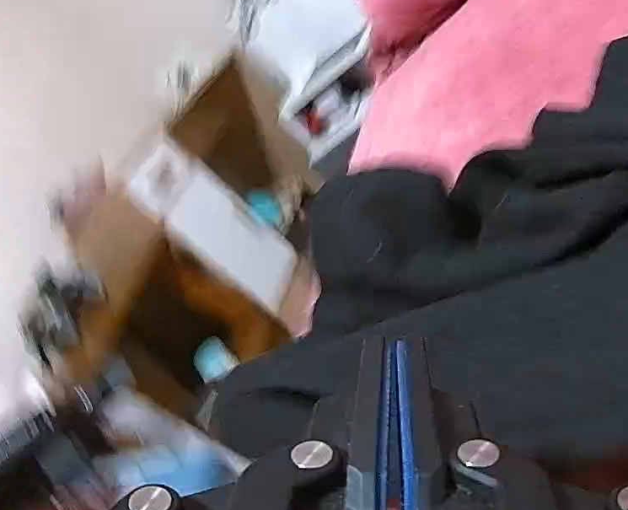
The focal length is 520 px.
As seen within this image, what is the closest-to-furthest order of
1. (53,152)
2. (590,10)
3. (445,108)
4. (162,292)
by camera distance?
1. (590,10)
2. (445,108)
3. (162,292)
4. (53,152)

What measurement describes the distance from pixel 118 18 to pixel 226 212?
4.130 ft

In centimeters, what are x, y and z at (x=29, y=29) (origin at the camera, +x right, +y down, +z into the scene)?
(-135.0, -97.8, 196.7)

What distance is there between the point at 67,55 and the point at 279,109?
1.052m

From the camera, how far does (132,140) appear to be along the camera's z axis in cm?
224.1

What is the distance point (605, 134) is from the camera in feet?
0.984

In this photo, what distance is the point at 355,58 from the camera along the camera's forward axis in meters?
1.706

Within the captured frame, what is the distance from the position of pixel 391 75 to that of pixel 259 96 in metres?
1.282

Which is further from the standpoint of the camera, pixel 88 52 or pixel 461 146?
pixel 88 52

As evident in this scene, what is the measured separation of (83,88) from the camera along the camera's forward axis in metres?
2.120

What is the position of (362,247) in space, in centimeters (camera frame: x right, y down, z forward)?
(3.8, -0.6, 40.8)

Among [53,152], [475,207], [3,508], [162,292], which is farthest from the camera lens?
[53,152]

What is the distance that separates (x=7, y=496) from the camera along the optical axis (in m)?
0.270

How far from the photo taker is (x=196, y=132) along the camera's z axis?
206.6 centimetres

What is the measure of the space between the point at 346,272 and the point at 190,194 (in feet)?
4.391

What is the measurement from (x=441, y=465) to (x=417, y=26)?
1.115m

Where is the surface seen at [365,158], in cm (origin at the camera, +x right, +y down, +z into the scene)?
(8.7, -16.4, 87.6)

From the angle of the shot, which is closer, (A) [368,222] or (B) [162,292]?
(A) [368,222]

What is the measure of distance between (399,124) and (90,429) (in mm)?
678

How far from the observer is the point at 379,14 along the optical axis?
1048 millimetres

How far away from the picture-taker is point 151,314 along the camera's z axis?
155.6cm

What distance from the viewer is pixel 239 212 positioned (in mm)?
1798
